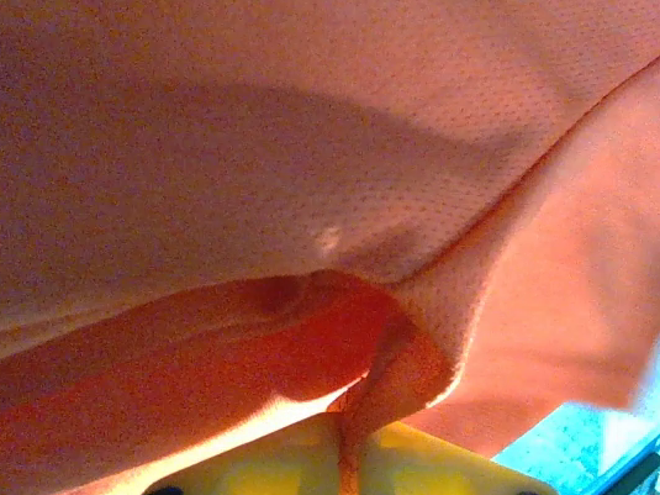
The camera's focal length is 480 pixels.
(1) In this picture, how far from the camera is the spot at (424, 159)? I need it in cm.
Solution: about 8.7 centimetres
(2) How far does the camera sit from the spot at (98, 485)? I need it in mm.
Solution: about 89 millimetres
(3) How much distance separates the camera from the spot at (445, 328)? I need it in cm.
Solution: about 9.2 centimetres
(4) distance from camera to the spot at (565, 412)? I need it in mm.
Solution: about 214 millimetres
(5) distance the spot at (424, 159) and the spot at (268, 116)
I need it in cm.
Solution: about 3.0 centimetres
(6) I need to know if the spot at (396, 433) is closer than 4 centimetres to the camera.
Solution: no
